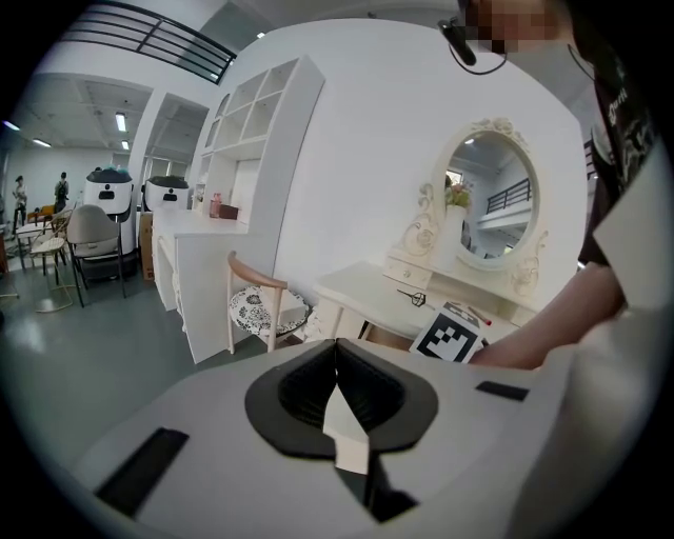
Which is the more distant of the surface at column 289, row 327 and the surface at column 251, row 153?
surface at column 251, row 153
Determine whether the surface at column 339, row 290 or the surface at column 402, row 136 is closer to the camera.
surface at column 339, row 290
Which lies at the greater depth: the surface at column 206, row 210 or the surface at column 199, row 304?
surface at column 206, row 210
Please compute the straight-line distance between the surface at column 339, row 290 and the surface at column 289, row 327. (in cm) Digits only.
43
